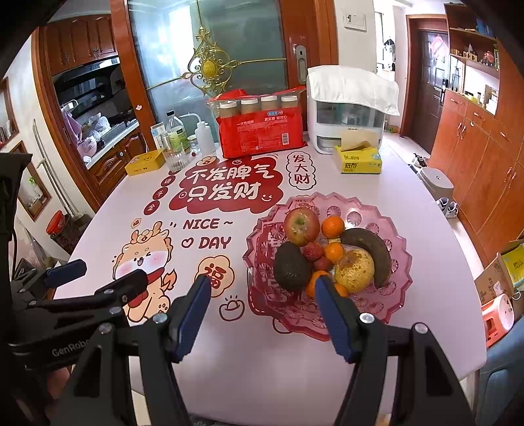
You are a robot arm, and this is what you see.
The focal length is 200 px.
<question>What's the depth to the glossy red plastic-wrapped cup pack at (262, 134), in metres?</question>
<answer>The distance between the lens and the glossy red plastic-wrapped cup pack at (262, 134) is 0.603 metres.</answer>
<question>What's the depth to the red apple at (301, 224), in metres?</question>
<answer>The distance between the lens and the red apple at (301, 224) is 0.324 metres.</answer>
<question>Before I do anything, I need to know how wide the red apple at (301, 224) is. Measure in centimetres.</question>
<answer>To fit around the red apple at (301, 224), the fingers should spread 6.0 centimetres.</answer>
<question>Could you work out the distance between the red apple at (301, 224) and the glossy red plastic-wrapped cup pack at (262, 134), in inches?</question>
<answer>Between the red apple at (301, 224) and the glossy red plastic-wrapped cup pack at (262, 134), the distance is 16.2 inches.</answer>
